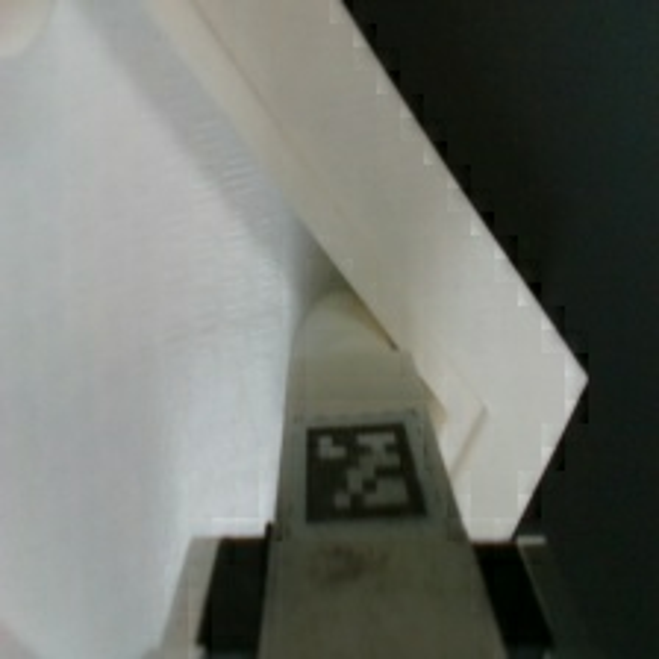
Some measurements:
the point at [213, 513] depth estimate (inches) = 6
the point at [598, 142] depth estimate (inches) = 6
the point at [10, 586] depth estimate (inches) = 6
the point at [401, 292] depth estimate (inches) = 4
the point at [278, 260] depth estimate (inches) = 5
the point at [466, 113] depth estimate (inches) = 5
